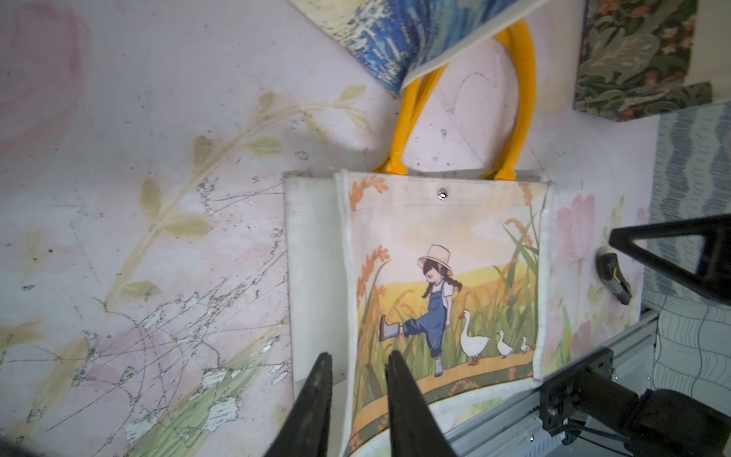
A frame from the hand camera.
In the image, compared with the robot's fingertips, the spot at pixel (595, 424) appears lower.
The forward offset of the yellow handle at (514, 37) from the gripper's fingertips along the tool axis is 26.0 centimetres.
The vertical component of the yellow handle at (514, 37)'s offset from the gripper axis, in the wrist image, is 12.9 centimetres up.
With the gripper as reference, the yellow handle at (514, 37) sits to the right.
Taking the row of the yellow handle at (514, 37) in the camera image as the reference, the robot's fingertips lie below it.
